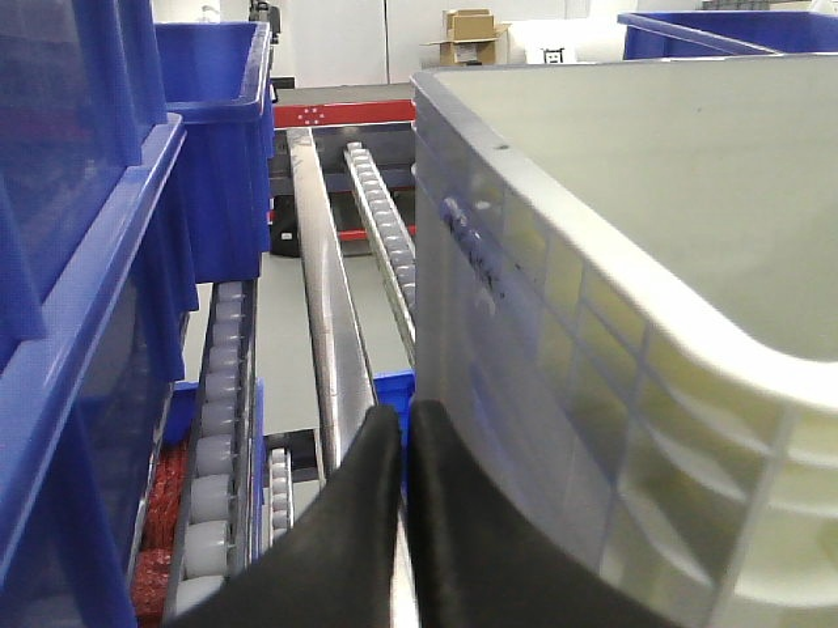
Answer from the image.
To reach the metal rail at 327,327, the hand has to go left.
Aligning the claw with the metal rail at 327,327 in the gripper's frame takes 0.053 meters to the left and 0.146 meters down.
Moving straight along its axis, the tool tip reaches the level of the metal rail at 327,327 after 0.360 meters.
